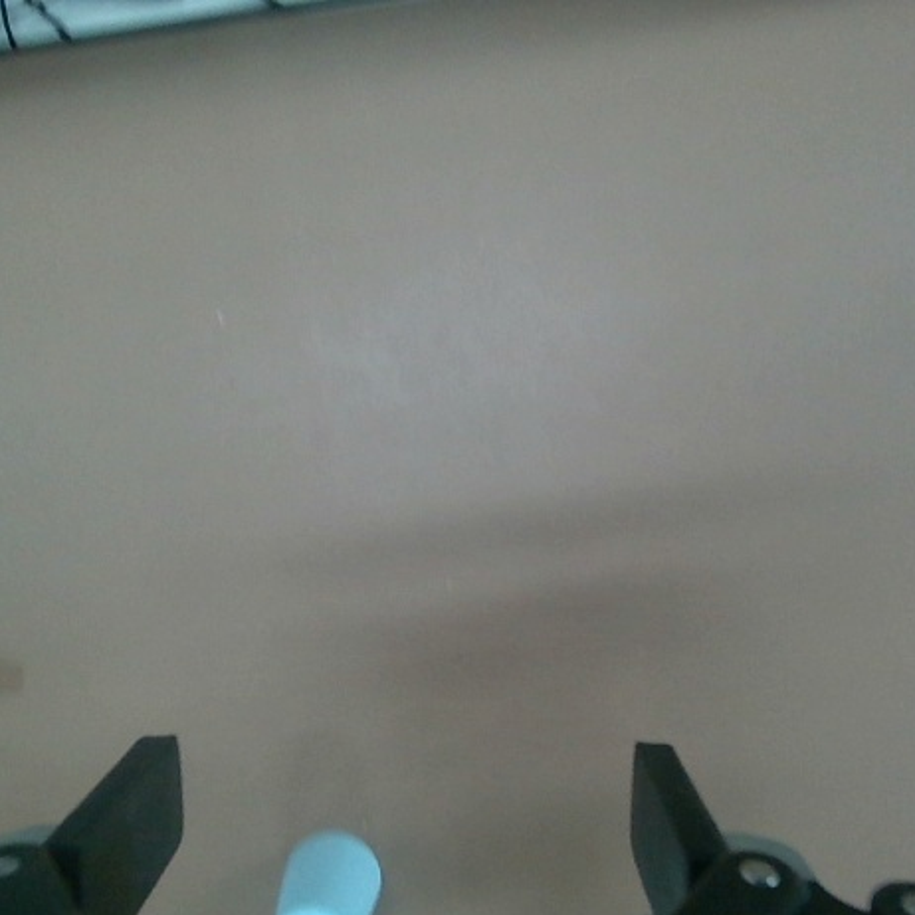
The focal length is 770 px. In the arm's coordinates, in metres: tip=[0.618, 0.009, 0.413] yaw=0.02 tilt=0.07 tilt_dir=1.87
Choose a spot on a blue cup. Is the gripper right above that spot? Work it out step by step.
Blue cup: pixel (321, 896)
Going straight down, the gripper lands at: (455, 530)
Offset right in the image ≈ -0.097 m
Offset up in the image ≈ -0.251 m
Image right, in the arm's axes = (cos(yaw), sin(yaw)) = (cos(0.02), sin(0.02)) = (1.000, 0.020)
Image up, in the arm's axes = (-sin(yaw), cos(yaw)) = (-0.020, 1.000)
Move = offset right × image right + offset up × image up = -0.097 × (1.000, 0.020) + (-0.251) × (-0.020, 1.000) = (-0.092, -0.253) m
New position = tip + move = (0.618, 0.009) + (-0.092, -0.253) = (0.526, -0.244) m
Length of the move = √((-0.092)² + (-0.253)²) = 0.269 m
Lined up (within 0.02 m)? 0.269 ≥ 0.02, so no
